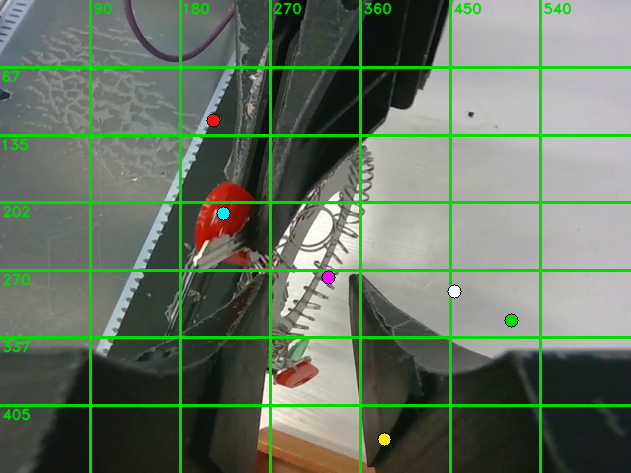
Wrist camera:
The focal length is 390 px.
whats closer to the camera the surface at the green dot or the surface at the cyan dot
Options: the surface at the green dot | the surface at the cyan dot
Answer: the surface at the cyan dot
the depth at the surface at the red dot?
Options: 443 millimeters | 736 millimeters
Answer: 443 millimeters
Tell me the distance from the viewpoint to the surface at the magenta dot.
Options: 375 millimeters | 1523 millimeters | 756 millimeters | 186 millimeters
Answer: 375 millimeters
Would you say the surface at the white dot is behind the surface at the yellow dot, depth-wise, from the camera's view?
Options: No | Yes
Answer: Yes
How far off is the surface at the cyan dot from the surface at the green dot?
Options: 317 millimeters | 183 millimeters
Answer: 317 millimeters
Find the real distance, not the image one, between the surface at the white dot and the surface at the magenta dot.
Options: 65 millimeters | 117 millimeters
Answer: 117 millimeters
